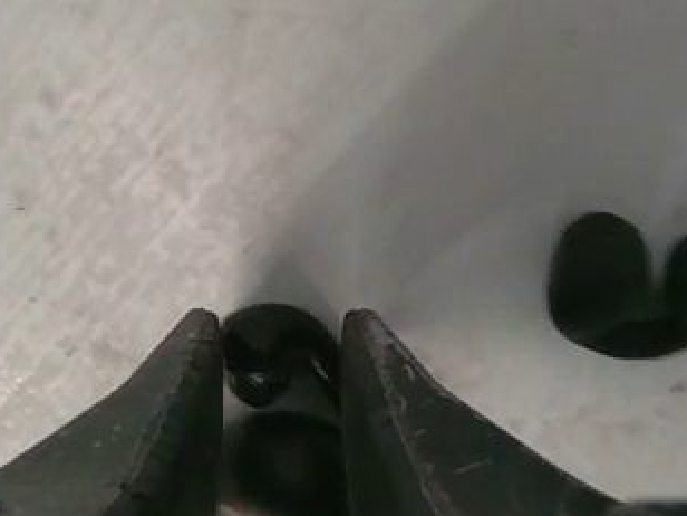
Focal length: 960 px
From the lens, the spot at (10, 251) is about 167 millimeters away.
In camera coordinates, the spot at (639, 262) has a depth of 135 millimeters.
From where the picture was taken, the black earbud at (277, 356) is about 153 millimeters away.
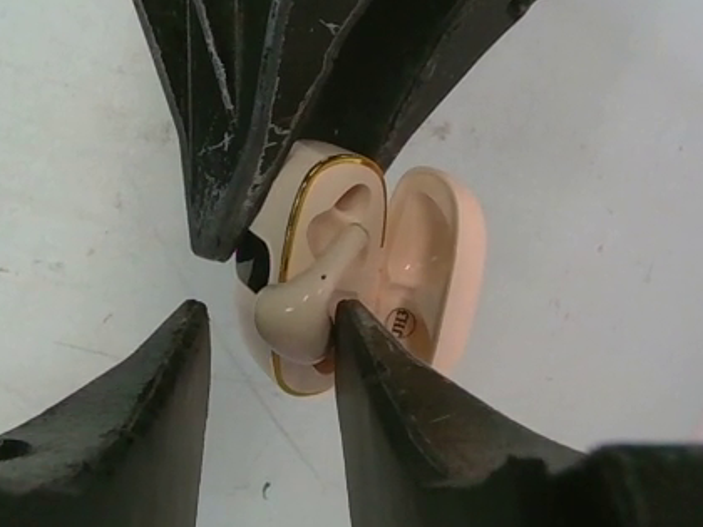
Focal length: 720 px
From the lens, the spot at (623, 91) is about 505 millimeters away.
In camera coordinates, the spot at (390, 459) has a depth of 82 millimeters.
From where the picture was taken, the spot at (626, 99) is about 510 millimeters away.
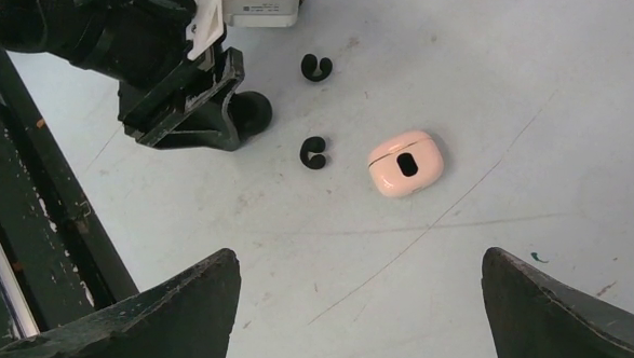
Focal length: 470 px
From the lens, the earbuds at (314, 153) is about 382 millimeters away.
In camera coordinates, the black rail at (8, 246) has a depth of 426 millimeters.
From where the picture was taken, the pink case at (404, 164) is about 344 millimeters away.
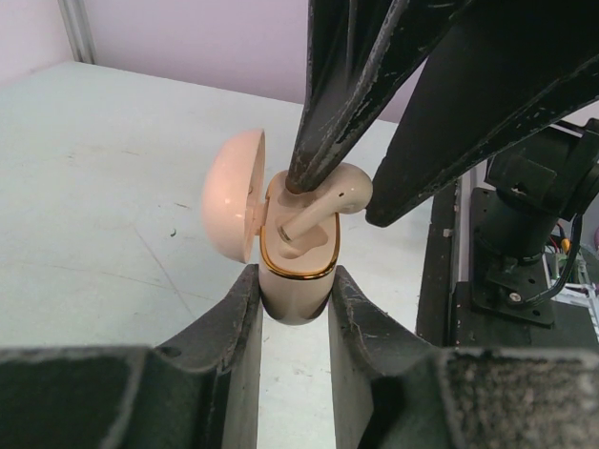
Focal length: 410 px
From the lens, the hinged lid at (232, 206) is about 101 millimeters away.
In camera coordinates, the table at (43, 204) has a depth of 448 millimeters.
From where the picture was taken, the beige charging case at (305, 256) is about 112 millimeters away.
